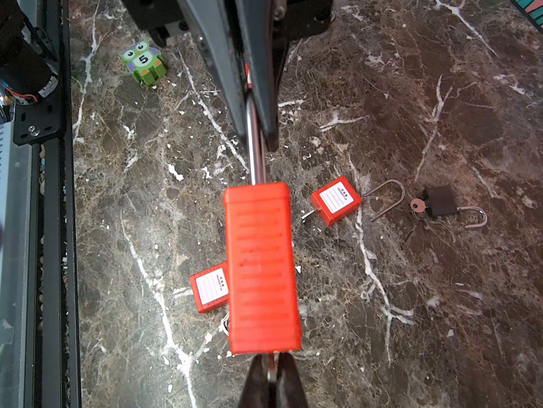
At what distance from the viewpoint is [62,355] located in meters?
0.295

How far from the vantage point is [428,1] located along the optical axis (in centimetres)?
45.7

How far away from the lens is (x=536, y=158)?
341 mm

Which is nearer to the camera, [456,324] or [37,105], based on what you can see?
[456,324]

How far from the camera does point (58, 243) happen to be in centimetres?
34.3

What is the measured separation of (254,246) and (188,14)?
8.4cm

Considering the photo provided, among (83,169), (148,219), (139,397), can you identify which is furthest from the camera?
(83,169)

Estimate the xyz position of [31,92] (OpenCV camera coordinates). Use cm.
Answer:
(-35.6, -15.4, 40.7)

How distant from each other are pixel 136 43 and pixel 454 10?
52.2cm

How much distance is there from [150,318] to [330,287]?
0.665 ft

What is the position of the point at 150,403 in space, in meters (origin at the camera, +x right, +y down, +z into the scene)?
(-0.123, 0.189, 0.272)

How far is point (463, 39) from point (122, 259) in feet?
1.844

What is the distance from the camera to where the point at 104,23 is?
1.621ft

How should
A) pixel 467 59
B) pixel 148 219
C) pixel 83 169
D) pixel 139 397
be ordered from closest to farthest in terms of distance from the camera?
1. pixel 139 397
2. pixel 148 219
3. pixel 83 169
4. pixel 467 59

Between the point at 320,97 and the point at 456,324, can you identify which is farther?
the point at 320,97

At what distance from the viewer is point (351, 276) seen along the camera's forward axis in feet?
1.002

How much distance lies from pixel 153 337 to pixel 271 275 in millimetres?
278

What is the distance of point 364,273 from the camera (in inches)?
12.05

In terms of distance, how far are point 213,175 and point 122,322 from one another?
193mm

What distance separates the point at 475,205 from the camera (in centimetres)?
32.5

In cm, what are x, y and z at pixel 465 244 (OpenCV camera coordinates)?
(21.9, 4.3, 31.0)

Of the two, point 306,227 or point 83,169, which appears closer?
point 306,227

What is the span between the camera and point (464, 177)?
1.113 ft
